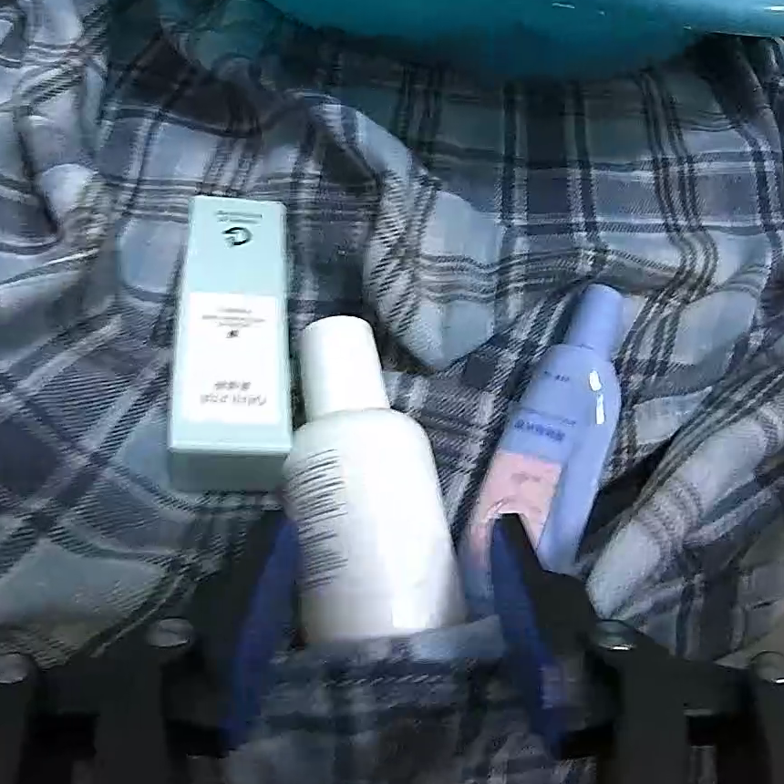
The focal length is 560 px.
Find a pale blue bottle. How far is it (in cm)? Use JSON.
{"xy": [564, 425], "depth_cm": 14.4}
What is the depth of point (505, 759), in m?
0.121
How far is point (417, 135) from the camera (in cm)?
18.9
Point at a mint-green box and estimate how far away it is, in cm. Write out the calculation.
Pixel: (233, 334)
Edges: (174, 341), (289, 347)
Span in pixels = sqrt((289 - 174)^2 + (347 - 341)^2) = 115 px
Real span ≈ 2.8 cm
Depth = focal length * real span / span in pixels = 560 * 2.8 / 115 = 13.6 cm
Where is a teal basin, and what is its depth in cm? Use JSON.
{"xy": [483, 5], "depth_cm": 14.4}
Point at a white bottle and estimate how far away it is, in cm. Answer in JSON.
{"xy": [355, 425], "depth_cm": 12.7}
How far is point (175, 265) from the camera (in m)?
0.174
